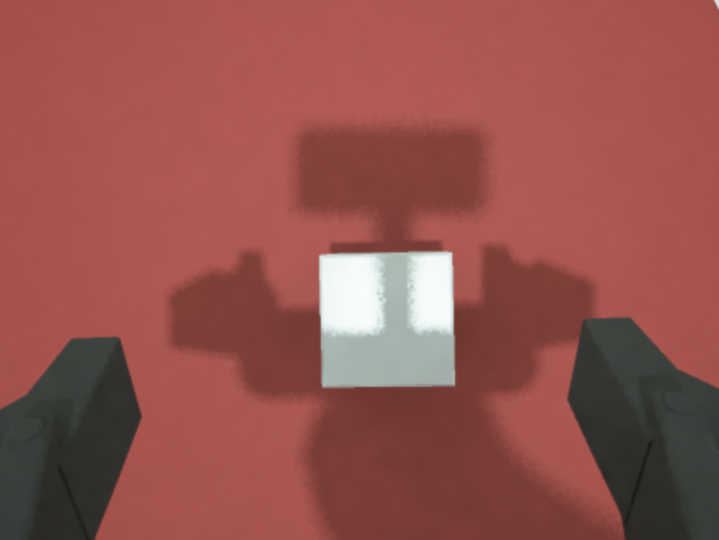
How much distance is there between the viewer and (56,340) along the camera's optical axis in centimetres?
26.1

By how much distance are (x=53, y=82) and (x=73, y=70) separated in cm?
1.0

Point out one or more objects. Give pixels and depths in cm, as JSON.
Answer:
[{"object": "cube", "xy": [387, 320], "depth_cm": 20.8}]

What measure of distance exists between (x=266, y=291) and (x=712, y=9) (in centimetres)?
21.3

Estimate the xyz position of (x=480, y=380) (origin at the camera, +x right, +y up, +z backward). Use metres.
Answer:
(0.049, -0.045, -0.252)

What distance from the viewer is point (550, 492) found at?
0.827 ft

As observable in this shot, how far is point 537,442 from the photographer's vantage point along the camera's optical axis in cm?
25.2

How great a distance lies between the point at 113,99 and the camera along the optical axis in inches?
10.06

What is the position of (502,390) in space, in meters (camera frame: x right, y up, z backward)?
(0.058, -0.049, -0.252)

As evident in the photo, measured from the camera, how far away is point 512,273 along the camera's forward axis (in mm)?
250

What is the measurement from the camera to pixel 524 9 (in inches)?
9.65

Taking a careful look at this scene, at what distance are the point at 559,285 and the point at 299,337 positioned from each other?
108 mm

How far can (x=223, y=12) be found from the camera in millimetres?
252

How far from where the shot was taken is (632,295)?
247mm

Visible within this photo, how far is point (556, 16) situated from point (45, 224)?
22.9cm
